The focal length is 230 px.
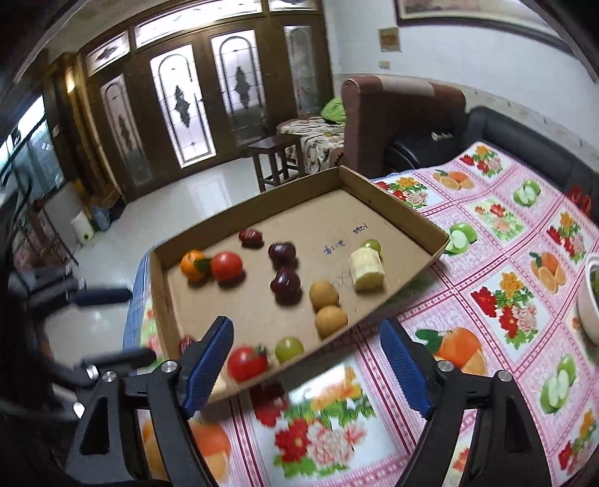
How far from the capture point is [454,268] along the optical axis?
234 mm

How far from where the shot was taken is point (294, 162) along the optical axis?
7.475ft

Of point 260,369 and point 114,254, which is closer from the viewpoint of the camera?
point 260,369

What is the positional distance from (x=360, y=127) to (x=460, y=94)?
0.94 m

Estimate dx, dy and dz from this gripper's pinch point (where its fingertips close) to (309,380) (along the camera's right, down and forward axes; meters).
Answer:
(0.002, 0.065, 0.044)

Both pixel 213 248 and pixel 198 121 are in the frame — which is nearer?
pixel 213 248

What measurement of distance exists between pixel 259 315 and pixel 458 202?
1.123ft

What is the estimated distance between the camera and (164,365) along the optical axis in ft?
0.23

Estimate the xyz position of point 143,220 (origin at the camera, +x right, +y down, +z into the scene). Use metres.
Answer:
(-1.791, -0.411, 2.080)

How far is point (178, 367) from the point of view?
0.07m

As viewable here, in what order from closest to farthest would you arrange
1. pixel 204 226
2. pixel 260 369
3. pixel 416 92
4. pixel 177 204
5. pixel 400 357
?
pixel 400 357, pixel 260 369, pixel 204 226, pixel 416 92, pixel 177 204

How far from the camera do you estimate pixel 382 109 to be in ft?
3.46

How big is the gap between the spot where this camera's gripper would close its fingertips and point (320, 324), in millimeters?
62

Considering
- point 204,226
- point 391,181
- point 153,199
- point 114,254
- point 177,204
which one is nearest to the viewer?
point 204,226

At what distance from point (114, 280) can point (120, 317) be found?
47.2 cm

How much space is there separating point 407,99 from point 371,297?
4.518 feet

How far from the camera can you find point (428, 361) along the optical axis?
0.08m

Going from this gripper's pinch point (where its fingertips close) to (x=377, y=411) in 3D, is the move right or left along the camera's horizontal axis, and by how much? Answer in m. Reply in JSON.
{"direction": "right", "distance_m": 0.056}

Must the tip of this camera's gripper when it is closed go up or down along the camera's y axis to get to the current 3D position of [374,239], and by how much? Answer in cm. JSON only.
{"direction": "up", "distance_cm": 5.9}

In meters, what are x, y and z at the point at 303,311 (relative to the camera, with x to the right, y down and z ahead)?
(-0.002, 0.050, 0.215)

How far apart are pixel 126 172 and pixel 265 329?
3363 millimetres

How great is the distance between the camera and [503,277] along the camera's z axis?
0.21m

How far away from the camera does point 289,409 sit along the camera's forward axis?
0.513 ft

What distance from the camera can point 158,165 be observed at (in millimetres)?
2422

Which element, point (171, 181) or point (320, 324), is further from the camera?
point (171, 181)

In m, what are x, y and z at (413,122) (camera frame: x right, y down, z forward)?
(0.675, -0.849, 1.150)

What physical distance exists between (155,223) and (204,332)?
2.33m
